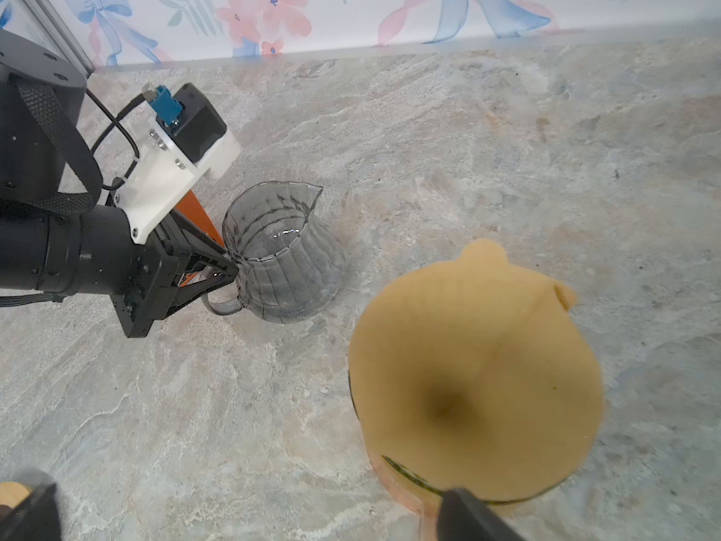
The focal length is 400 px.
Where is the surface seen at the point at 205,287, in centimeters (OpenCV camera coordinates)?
(-12.6, 1.3, 30.8)

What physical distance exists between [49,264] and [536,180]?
0.41m

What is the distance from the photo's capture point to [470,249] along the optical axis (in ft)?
0.68

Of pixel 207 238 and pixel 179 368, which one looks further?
pixel 179 368

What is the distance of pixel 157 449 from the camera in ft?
1.13

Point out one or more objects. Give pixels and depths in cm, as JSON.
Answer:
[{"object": "coffee filter", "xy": [477, 369], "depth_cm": 23.4}]

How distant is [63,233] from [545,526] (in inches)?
13.85

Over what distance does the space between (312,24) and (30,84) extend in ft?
1.66

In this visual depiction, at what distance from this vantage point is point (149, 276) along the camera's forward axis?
0.23 metres

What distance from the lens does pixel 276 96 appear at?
1.810 ft

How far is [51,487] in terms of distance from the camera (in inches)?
13.11

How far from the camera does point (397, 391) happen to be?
215mm

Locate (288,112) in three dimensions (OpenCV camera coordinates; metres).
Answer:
(-0.098, -0.196, 0.534)

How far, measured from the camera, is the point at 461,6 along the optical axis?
1.749ft

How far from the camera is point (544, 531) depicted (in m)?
0.30

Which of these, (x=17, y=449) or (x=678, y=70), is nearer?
(x=17, y=449)

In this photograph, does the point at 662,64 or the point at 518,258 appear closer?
the point at 518,258

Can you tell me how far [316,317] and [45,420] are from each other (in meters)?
0.32
